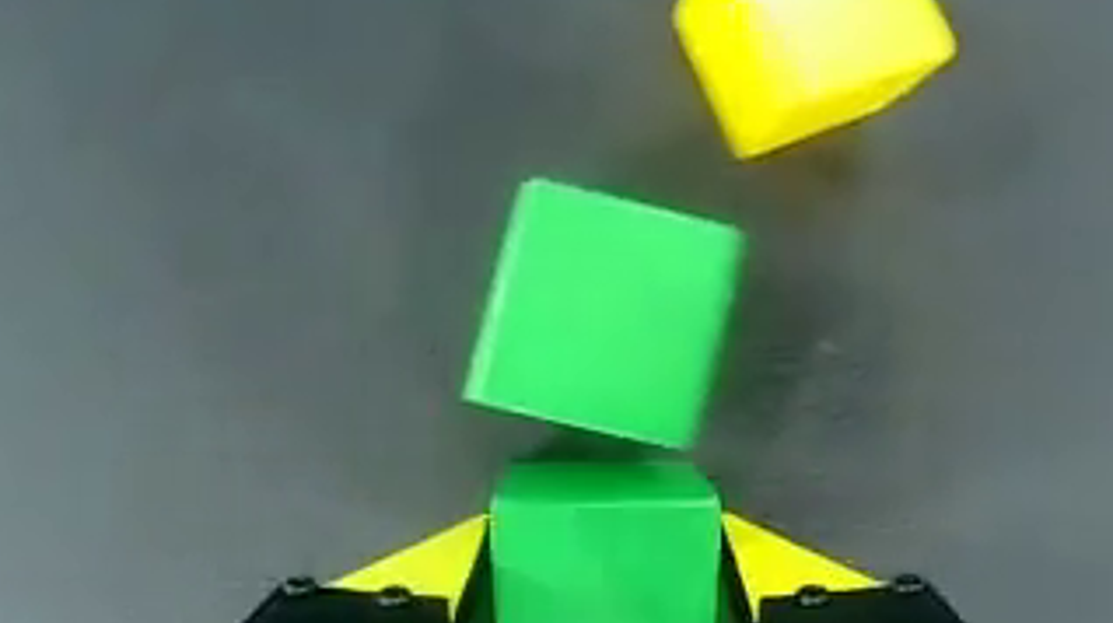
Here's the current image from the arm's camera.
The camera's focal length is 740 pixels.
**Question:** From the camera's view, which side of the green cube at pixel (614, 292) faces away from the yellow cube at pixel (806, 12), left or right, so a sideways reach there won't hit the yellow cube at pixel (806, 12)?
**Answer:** Left

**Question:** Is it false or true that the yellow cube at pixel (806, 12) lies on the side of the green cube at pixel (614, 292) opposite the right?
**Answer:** False

